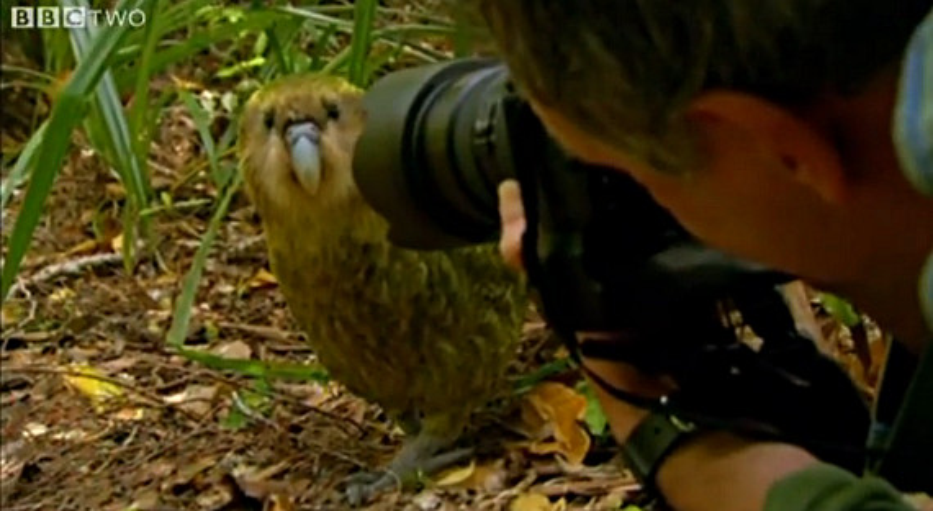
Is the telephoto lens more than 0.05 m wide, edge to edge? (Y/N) Y
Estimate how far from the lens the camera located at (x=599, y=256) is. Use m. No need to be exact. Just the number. 1.4
